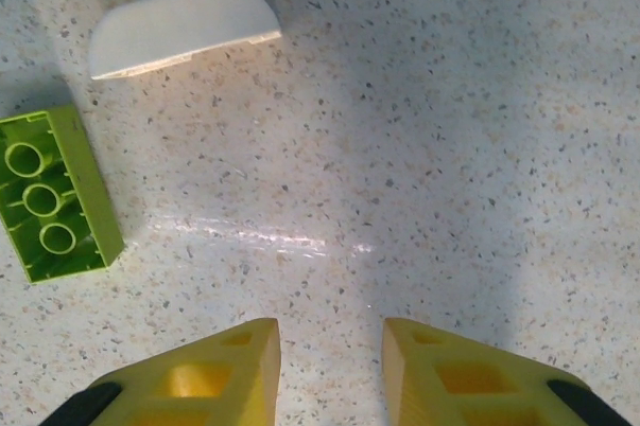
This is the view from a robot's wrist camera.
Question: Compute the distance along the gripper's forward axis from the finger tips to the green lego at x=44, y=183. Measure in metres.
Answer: 0.068 m from the fingertips.

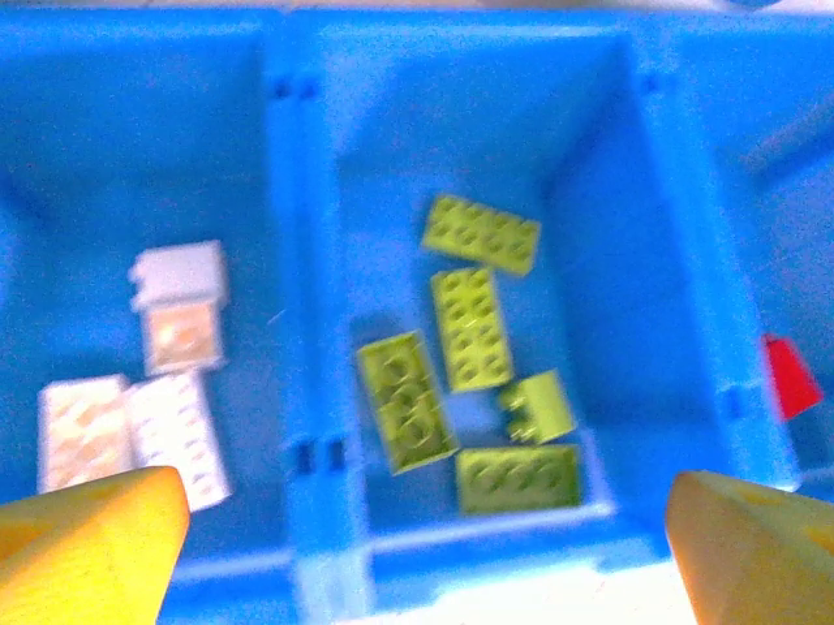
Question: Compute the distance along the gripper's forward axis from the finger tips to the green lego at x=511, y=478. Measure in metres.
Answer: 0.128 m from the fingertips.

